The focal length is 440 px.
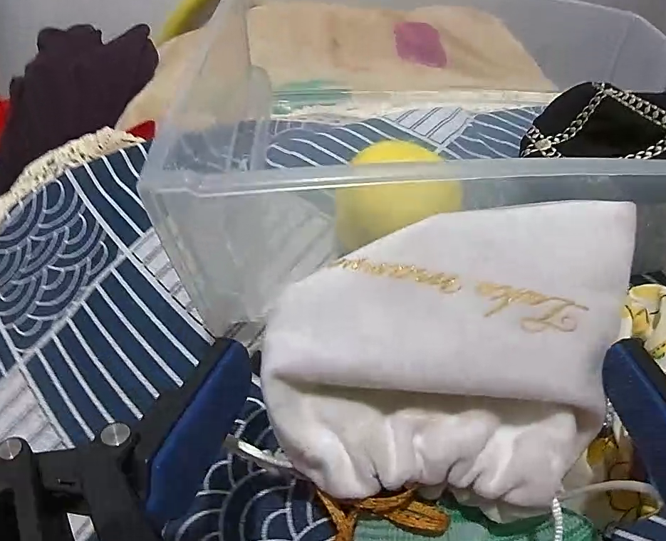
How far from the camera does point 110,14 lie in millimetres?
1153

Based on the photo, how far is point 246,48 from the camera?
0.683 feet

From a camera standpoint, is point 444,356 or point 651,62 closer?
point 444,356

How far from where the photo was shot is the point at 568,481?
10.0 cm

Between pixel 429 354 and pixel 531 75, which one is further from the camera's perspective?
pixel 531 75

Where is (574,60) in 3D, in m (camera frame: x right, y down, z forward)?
(0.150, -0.133, 0.224)

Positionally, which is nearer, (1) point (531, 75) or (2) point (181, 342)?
(2) point (181, 342)

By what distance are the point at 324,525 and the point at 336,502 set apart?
31mm

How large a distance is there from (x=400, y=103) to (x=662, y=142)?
5.91 inches

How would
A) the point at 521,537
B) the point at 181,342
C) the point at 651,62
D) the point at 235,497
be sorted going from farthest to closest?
the point at 651,62, the point at 181,342, the point at 235,497, the point at 521,537

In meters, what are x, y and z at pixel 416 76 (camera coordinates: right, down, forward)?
(0.046, -0.113, 0.234)

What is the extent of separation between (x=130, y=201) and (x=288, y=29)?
121 mm

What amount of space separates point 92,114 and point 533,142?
593 millimetres

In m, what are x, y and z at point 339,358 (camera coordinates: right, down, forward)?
(0.001, 0.020, 0.100)

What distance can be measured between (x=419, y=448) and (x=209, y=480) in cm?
7.8

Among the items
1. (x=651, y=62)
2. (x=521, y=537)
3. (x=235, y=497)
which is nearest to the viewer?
(x=521, y=537)

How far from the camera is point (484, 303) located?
0.316ft

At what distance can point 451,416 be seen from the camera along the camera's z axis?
9.6 centimetres

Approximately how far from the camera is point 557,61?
0.225 meters

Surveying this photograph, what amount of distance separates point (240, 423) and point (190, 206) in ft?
0.252

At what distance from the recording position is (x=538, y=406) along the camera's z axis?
0.092m

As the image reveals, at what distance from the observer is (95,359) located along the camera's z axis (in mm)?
155

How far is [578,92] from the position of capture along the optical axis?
185 millimetres
